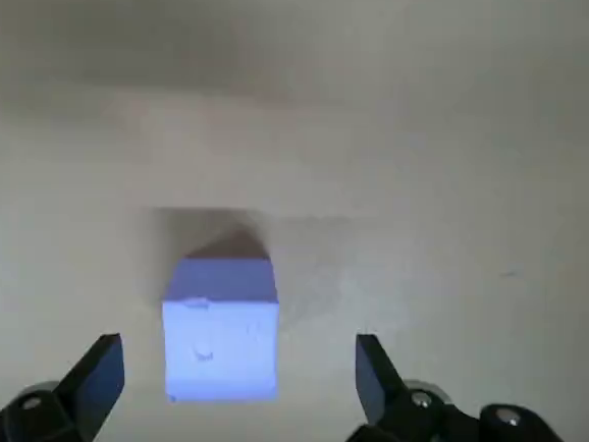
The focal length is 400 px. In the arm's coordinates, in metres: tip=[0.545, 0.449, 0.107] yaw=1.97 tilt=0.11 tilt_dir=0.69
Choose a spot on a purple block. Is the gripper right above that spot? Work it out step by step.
Purple block: at (220, 304)
Spot straight below the gripper: (246, 249)
Error right in the image ≈ -0.013 m
Error up in the image ≈ -0.007 m
Image right, in the arm's axes = (cos(yaw), sin(yaw)) = (cos(1.97), sin(1.97)) = (-0.389, 0.921)
Image up, in the arm's axes = (-sin(yaw), cos(yaw)) = (-0.921, -0.389)
Move = error right × image right + error up × image up = -0.013 × (-0.389, 0.921) + (-0.007) × (-0.921, -0.389) = (0.012, -0.009) m
New position = tip + move = (0.545, 0.449) + (0.012, -0.009) = (0.557, 0.440) m
Length of the move = √(0.012² + (-0.009)²) = 0.015 m
Lined up (within 0.02 m)? 0.015 < 0.02, so yes
